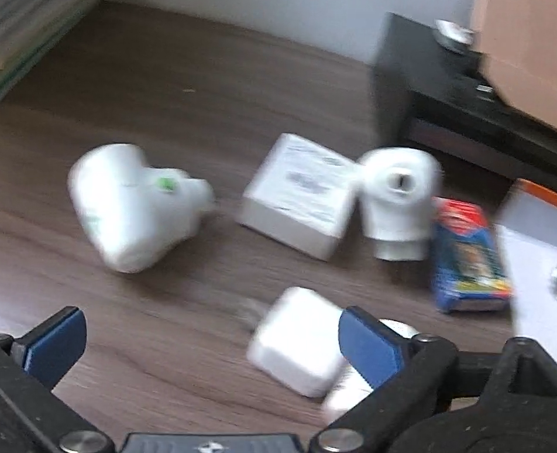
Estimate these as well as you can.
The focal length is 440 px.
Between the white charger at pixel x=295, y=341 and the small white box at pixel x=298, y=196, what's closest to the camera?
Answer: white charger
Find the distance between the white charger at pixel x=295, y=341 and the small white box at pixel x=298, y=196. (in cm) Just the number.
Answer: 9.9
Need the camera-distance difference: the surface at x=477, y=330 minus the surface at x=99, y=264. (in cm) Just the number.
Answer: 3.6
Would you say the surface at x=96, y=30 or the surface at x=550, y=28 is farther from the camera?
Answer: surface at x=96, y=30
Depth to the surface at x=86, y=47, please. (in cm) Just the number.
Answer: 38.2
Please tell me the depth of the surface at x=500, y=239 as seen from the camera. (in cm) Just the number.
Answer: 33.1
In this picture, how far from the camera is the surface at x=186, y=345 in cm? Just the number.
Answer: 21.3
